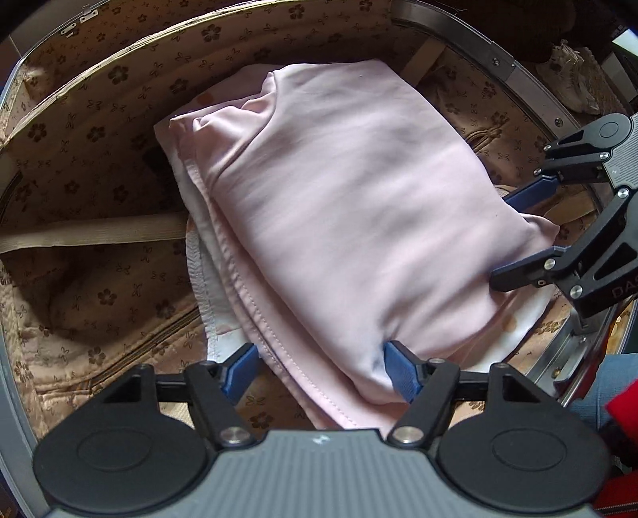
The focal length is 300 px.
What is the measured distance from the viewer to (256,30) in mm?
178

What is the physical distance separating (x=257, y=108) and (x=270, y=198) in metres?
0.064

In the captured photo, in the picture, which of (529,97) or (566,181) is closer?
(566,181)

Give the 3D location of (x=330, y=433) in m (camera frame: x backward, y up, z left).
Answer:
(-0.061, -0.036, -0.002)

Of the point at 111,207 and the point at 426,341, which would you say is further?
the point at 111,207

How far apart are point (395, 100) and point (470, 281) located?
0.142 m

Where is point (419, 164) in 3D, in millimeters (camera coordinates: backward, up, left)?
(-178, 73, -64)

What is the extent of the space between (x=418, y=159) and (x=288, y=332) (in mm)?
137

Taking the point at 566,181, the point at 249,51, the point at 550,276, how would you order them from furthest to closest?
1. the point at 249,51
2. the point at 566,181
3. the point at 550,276

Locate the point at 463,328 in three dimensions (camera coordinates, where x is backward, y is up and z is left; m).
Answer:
(-0.162, -0.031, -0.085)

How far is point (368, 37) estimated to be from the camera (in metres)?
0.239

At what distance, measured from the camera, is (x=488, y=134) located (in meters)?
0.244

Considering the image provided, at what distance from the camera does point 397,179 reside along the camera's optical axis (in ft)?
0.561

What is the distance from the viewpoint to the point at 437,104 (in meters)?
0.259

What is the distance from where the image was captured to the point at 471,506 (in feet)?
0.121

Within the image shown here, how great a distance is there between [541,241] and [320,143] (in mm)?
175

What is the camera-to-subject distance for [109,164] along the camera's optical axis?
0.659ft

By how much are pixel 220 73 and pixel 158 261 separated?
16.5cm

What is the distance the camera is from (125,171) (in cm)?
21.8

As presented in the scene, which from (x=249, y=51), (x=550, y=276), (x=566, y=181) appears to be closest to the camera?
(x=550, y=276)

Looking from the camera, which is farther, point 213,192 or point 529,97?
point 529,97

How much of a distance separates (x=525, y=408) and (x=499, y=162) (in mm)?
267

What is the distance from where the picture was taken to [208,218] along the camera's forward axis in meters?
0.172
